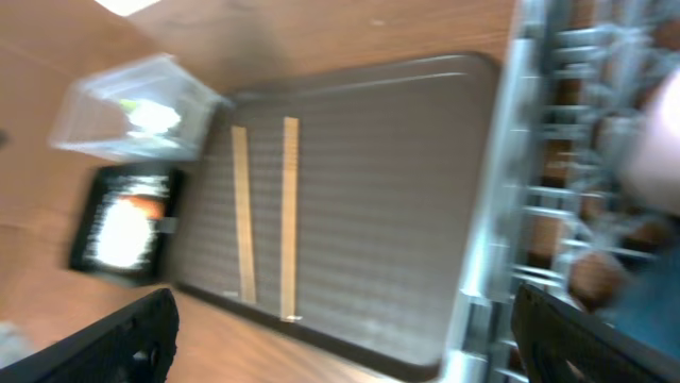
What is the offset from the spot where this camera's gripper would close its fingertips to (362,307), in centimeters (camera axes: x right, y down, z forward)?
(2.5, 7.5, 22.6)

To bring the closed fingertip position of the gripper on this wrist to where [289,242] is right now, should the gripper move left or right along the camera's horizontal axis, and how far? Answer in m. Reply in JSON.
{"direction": "left", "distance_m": 0.053}

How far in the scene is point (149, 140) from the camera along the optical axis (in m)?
0.501

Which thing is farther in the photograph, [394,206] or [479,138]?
[394,206]

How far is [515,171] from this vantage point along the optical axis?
0.218m

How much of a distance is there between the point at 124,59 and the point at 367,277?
82.4 cm

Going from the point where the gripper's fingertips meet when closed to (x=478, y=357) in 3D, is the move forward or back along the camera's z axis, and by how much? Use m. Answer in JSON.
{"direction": "forward", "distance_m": 0.090}

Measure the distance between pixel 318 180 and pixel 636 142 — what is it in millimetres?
277

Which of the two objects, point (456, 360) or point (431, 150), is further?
point (431, 150)

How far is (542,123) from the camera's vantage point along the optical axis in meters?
0.264

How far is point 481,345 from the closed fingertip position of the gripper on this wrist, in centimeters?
13.7

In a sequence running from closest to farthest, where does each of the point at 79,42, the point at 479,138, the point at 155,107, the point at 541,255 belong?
1. the point at 541,255
2. the point at 479,138
3. the point at 155,107
4. the point at 79,42

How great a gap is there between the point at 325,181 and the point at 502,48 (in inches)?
8.59

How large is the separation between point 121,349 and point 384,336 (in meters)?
0.265

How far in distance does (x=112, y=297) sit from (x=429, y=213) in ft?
1.747

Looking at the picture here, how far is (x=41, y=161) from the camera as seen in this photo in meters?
0.832

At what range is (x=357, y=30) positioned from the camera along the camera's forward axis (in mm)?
428

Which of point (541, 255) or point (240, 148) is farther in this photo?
point (240, 148)

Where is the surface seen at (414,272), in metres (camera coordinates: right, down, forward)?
(0.069, 0.073, 0.304)

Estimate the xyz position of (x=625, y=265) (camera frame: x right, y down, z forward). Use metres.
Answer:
(0.192, 0.050, 0.227)

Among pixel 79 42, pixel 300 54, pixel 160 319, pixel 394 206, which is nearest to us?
pixel 160 319

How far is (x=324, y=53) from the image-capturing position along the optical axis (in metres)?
0.448

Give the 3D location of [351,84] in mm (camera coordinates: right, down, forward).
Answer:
(17, -124, 407)

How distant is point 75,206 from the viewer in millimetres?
723

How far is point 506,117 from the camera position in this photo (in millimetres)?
203

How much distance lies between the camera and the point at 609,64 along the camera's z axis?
0.262m

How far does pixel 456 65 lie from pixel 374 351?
28.0 cm
